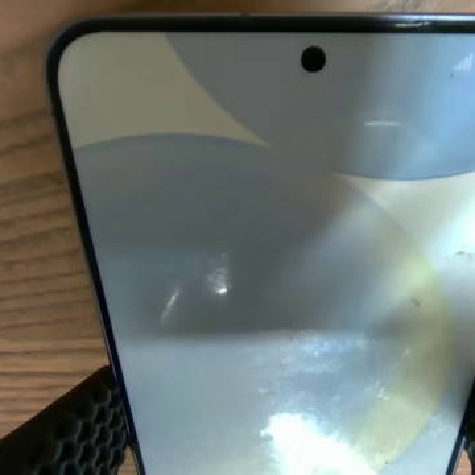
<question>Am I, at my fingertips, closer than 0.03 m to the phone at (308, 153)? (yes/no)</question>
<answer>no</answer>
